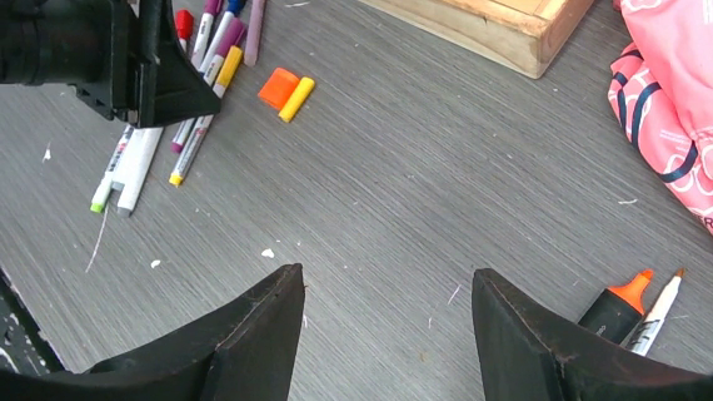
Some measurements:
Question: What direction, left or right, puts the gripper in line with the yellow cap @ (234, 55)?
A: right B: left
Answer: B

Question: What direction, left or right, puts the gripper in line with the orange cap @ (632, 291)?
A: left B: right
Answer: B

